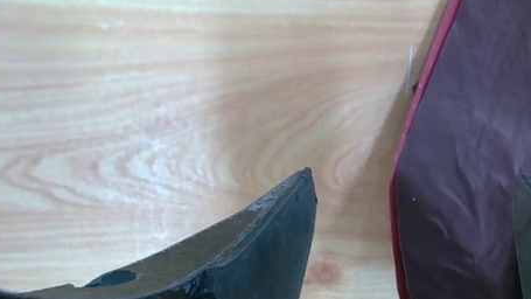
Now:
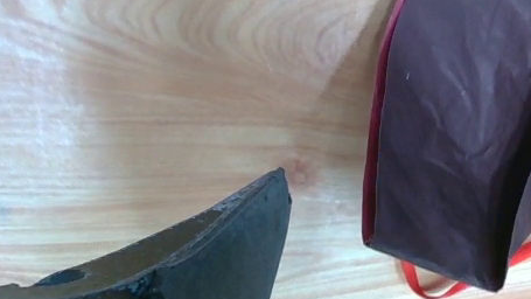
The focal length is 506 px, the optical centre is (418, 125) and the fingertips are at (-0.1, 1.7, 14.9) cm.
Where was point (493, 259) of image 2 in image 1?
out of view
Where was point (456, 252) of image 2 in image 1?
out of view
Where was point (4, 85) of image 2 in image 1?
[115, 223]
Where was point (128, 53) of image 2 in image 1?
[196, 192]
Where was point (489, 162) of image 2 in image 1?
[497, 262]
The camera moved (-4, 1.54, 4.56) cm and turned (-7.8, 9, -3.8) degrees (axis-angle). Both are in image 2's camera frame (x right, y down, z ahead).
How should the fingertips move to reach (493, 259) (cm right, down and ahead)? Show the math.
Match in image 1: out of view, so can't triangulate
Estimated depth ≈ 22.4 cm
Right of the camera = (x − centre x) × depth / focal length = (493 − 418) × 22.4 / 506 = 3.3 cm
Down from the camera = (y − centre y) × depth / focal length = (259 − 125) × 22.4 / 506 = 5.9 cm
Offset = (right, down, depth) − fingertips = (3.3, 5.9, 22.4) − (-0.1, 1.7, 14.9) = (3.4, 4.2, 7.5) cm
Between the fingers? no
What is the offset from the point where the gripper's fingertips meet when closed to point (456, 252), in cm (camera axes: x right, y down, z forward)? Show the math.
Match in image 1: out of view, so can't triangulate
Estimated depth ≈ 21.6 cm
Right of the camera = (x − centre x) × depth / focal length = (456 − 418) × 21.6 / 506 = 1.6 cm
Down from the camera = (y − centre y) × depth / focal length = (252 − 125) × 21.6 / 506 = 5.4 cm
Offset = (right, down, depth) − fingertips = (1.6, 5.4, 21.6) − (-0.1, 1.7, 14.9) = (1.7, 3.7, 6.7) cm
Between the fingers? no
